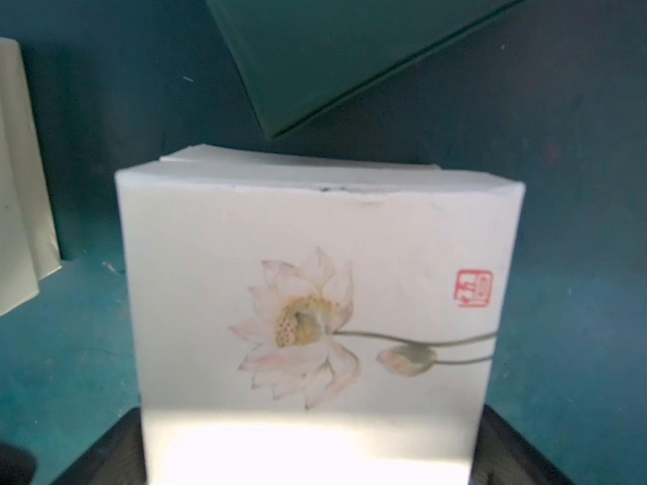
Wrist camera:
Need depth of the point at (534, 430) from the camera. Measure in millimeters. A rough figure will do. The point at (534, 430) appears at a camera distance of 158 millimetres.
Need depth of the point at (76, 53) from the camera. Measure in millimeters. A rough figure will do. The point at (76, 53) appears at a camera distance of 117 millimetres.
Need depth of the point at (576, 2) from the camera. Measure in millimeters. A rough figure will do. The point at (576, 2) appears at a camera distance of 110 millimetres.
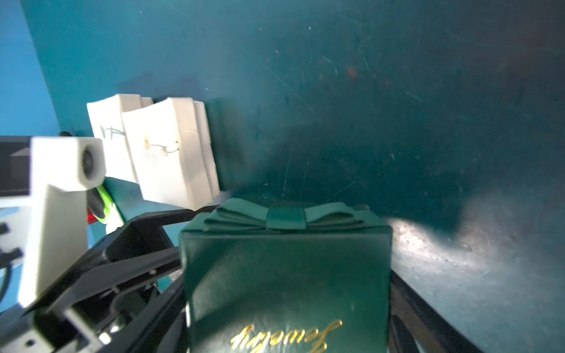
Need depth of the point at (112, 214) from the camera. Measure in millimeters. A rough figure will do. The point at (112, 214) appears at a camera distance of 364 millimetres.
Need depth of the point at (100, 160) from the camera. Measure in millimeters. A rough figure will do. The point at (100, 160) appears at a camera distance of 138 millimetres.
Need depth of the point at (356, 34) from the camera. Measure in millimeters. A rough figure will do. The point at (356, 34) appears at a camera distance of 108 millimetres.
